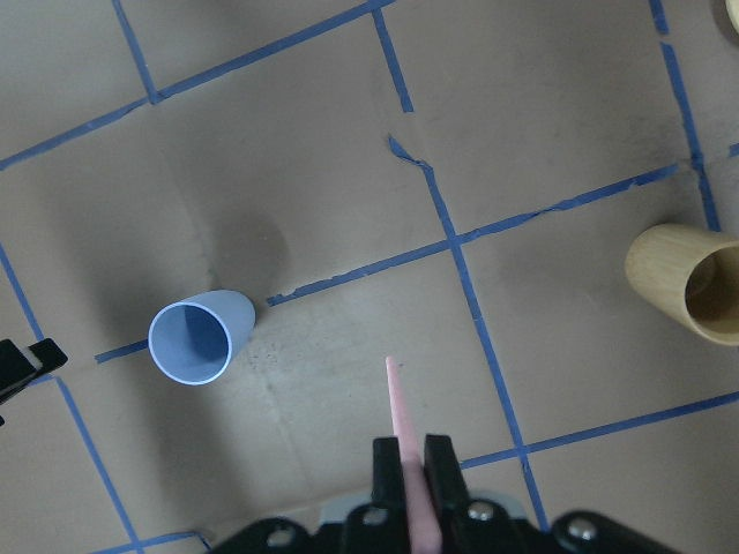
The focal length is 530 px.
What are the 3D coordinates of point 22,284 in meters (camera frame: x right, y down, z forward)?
(-0.409, 0.013, 0.615)

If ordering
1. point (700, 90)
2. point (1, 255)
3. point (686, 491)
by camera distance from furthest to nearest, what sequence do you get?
point (1, 255)
point (686, 491)
point (700, 90)

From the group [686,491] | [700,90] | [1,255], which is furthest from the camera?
[1,255]

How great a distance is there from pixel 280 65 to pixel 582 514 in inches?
20.09

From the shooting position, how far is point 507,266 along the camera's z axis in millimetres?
541

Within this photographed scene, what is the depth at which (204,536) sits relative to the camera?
2.144 feet

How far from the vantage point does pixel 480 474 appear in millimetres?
591

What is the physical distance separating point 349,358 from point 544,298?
0.215 meters

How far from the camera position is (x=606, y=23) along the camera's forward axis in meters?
0.486

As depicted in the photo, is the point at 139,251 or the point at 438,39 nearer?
the point at 438,39

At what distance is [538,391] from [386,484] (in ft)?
1.550

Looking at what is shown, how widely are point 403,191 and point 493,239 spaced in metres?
0.103

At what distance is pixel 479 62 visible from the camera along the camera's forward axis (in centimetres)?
50.6

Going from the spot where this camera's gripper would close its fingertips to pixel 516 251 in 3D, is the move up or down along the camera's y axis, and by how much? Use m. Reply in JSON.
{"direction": "up", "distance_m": 0.083}

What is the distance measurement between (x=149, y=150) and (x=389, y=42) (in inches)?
10.77

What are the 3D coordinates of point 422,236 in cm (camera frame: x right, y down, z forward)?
(4.7, -3.8, 54.6)

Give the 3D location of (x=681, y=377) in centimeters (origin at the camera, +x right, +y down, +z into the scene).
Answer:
(31.1, 10.7, 54.2)

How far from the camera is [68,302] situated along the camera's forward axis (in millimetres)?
612

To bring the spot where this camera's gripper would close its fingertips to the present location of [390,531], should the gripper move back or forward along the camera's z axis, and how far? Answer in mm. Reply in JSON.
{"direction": "back", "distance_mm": 52}

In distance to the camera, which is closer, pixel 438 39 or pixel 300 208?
pixel 438 39

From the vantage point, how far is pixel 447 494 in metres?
0.124

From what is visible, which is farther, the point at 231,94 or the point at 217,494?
the point at 217,494

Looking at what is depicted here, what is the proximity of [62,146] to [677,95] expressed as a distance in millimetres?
622

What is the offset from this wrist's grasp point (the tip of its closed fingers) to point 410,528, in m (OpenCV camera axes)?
(-0.003, -0.003, -0.039)

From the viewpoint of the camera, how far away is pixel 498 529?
0.354ft

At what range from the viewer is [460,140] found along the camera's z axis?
1.713 feet

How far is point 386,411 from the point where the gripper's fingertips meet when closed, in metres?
0.440
